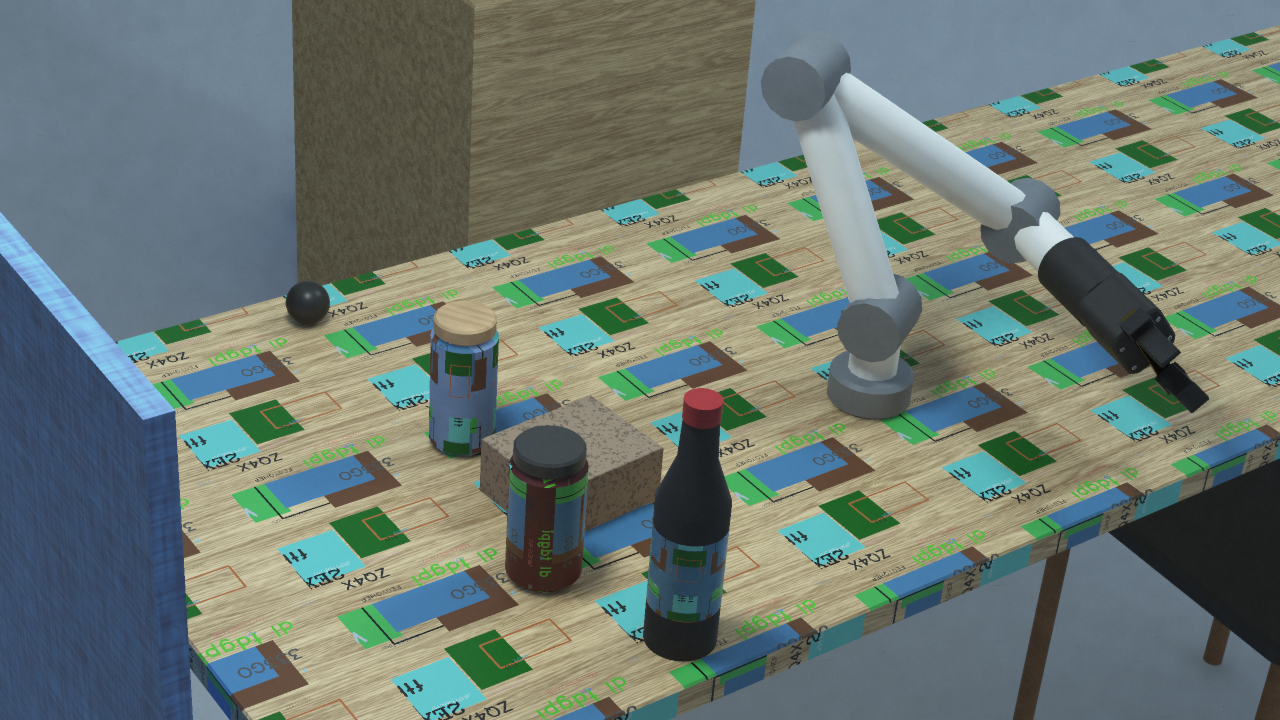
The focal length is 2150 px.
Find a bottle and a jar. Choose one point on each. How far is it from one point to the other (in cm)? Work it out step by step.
Bottle: at (689, 538), depth ≈ 165.0 cm
Jar: at (546, 508), depth ≈ 172.4 cm
Gap in the image plane ≈ 11.4 cm
Depth gap = 172.4 − 165.0 = 7.4 cm
Distance = √(gap in the image plane² + depth gap²) = √(11.4² + 7.4²) = 13.6 cm
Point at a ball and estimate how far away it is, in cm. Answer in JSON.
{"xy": [307, 302], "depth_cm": 207.6}
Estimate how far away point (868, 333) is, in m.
1.99
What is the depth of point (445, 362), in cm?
187.8
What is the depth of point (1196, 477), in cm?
199.6
